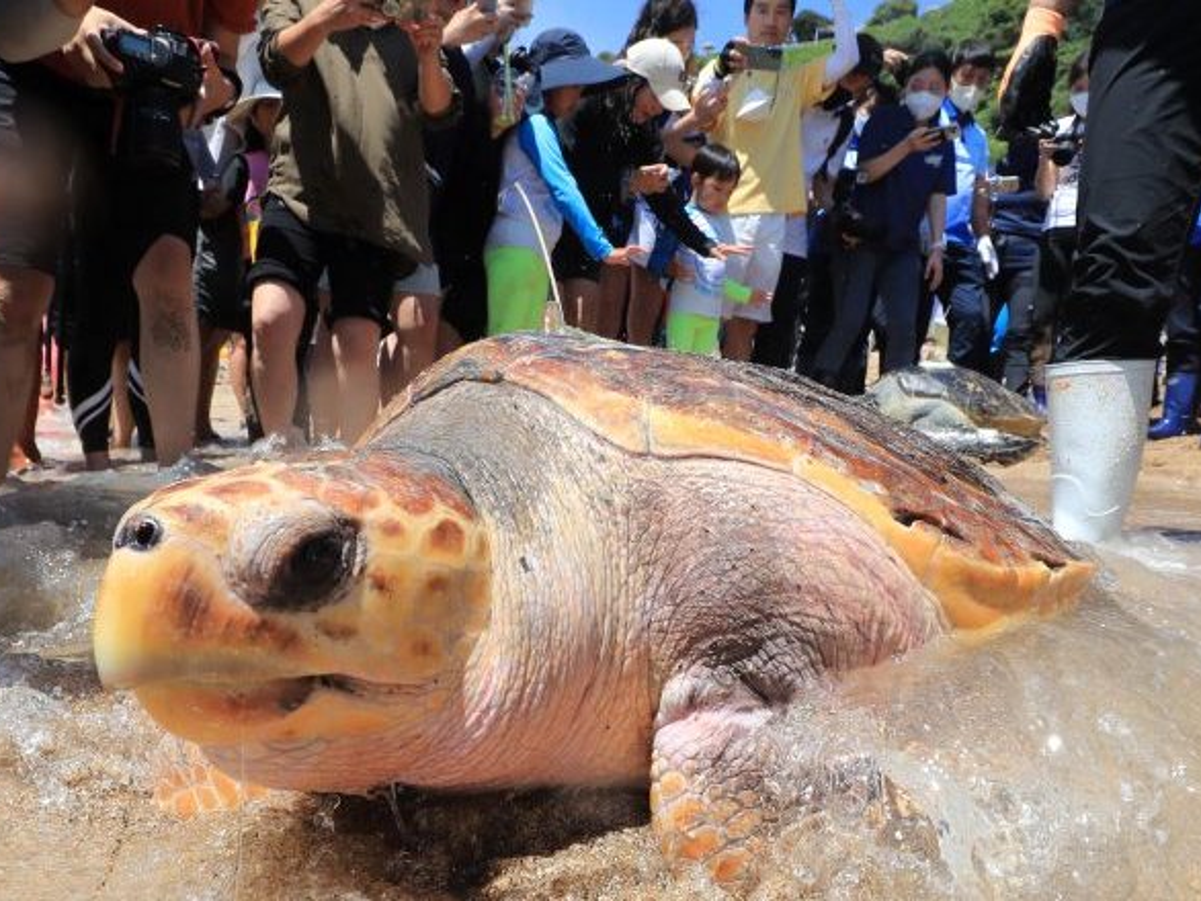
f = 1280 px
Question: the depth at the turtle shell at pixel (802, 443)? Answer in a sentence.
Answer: From the lens, the turtle shell at pixel (802, 443) is about 124.8 cm away.

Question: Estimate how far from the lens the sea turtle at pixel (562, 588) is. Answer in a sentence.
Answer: In camera coordinates, the sea turtle at pixel (562, 588) has a depth of 110.5 cm.

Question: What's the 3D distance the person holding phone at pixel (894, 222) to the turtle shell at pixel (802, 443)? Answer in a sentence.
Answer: Going straight from the person holding phone at pixel (894, 222) to the turtle shell at pixel (802, 443) covers 308.3 cm.

